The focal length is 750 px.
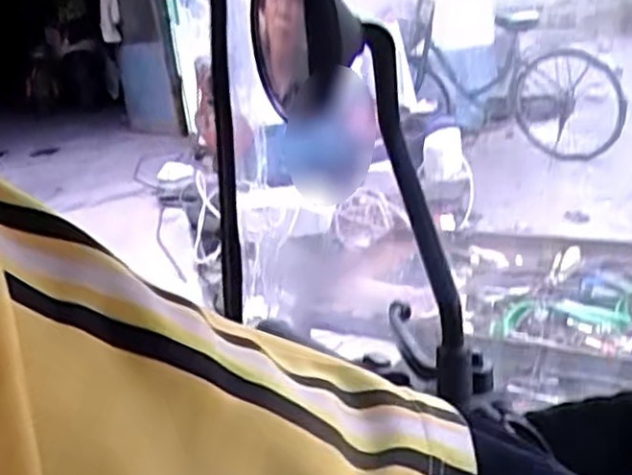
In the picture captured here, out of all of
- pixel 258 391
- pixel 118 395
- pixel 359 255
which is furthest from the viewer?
pixel 359 255

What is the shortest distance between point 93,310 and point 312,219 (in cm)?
230.5

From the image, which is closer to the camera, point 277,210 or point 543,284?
point 543,284

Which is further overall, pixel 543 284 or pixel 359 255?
pixel 359 255

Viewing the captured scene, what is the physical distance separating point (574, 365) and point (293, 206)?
1.50 meters

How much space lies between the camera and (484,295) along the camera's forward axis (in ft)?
4.16

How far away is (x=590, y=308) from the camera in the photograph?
1191 mm

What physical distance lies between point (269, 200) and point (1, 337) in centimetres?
238.8

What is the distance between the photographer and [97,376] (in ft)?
0.69

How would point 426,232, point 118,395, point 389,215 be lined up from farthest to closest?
point 389,215 > point 426,232 > point 118,395

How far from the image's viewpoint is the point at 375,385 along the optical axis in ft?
0.91

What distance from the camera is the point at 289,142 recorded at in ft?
9.14

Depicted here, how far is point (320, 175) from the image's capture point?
8.467 feet

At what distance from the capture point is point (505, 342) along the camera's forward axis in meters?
1.13

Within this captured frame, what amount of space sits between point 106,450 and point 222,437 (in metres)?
0.03

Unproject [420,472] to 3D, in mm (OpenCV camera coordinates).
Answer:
(34, 78, 251)

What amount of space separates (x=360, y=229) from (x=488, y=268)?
1303 millimetres

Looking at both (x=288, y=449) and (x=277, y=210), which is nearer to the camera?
(x=288, y=449)

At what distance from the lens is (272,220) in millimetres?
2593

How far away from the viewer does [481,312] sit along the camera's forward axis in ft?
4.19

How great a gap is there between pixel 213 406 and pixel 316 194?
2452 mm

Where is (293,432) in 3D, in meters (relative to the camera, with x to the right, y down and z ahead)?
(-0.007, 0.060, 0.233)

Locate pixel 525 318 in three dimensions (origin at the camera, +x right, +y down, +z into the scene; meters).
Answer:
(0.324, 0.125, 1.177)
